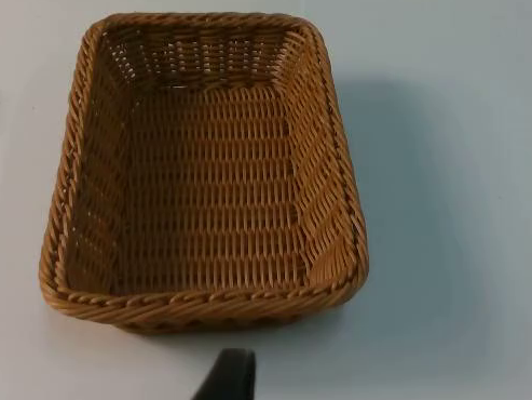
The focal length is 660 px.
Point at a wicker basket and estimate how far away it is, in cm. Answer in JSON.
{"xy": [204, 211], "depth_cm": 49.5}
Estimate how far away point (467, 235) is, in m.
0.495
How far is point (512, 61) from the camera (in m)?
0.636
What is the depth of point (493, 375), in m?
0.421
